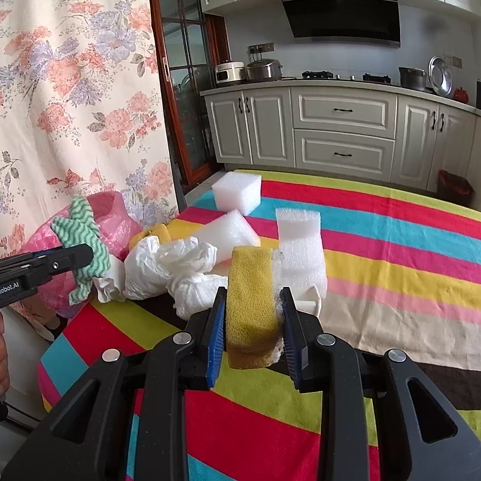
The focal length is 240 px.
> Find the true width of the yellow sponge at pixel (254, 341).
2.3 cm
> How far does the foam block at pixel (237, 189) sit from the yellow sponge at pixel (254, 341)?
29.8 cm
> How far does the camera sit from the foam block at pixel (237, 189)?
37.1 cm
